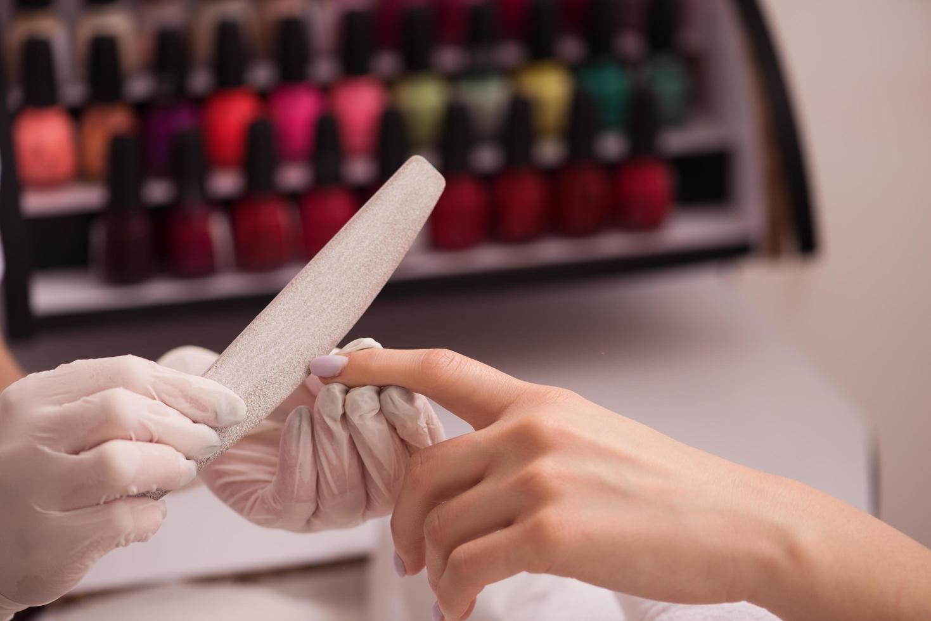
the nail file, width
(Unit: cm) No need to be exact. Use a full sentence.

The real-world width of the nail file is close to 3 centimetres.

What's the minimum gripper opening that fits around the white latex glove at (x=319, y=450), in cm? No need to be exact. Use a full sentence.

The span of the white latex glove at (x=319, y=450) from edge to edge is 9 centimetres.

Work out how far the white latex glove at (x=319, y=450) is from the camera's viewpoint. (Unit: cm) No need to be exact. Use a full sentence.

Relative to the camera, the white latex glove at (x=319, y=450) sits at a depth of 53 centimetres.

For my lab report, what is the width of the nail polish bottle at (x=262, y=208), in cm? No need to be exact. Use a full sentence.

To fit around the nail polish bottle at (x=262, y=208), the fingers should spread 3 centimetres.

